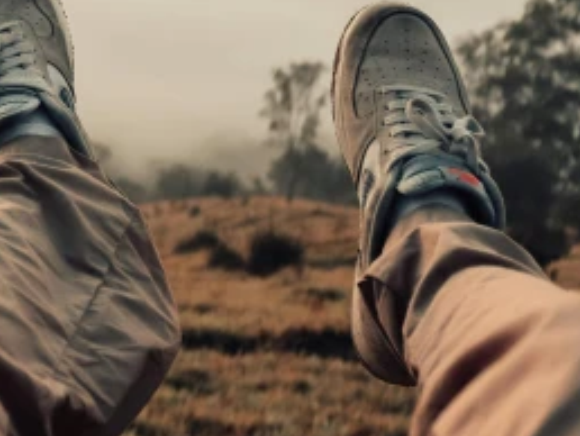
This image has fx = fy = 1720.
How far into the scene is the gray sneaker seen at column 401, row 142, counting from the camera? The depth is 1089 mm.
Teleop here, how wide is the gray sneaker seen at column 401, row 142 so I can set the jaws? I'd put it at 93 mm.
